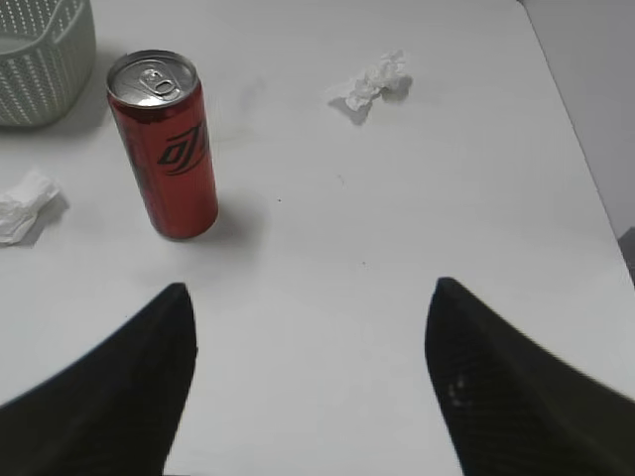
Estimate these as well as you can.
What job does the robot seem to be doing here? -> Possibly clearing up a table
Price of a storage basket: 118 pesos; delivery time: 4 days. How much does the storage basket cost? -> The storage basket costs 118 pesos.
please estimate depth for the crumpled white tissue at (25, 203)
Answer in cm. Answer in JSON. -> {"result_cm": 38.5}
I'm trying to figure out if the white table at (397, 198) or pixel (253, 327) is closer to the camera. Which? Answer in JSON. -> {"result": "pixel (253, 327)"}
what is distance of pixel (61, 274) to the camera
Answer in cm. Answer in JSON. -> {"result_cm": 37.1}
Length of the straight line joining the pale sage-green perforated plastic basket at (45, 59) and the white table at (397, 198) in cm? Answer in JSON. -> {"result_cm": 31.8}
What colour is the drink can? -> Red
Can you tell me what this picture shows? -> A white table holds a red drink can, some crumpled white tissues and part of a basket, with two dark gripper fingers in the foreground.
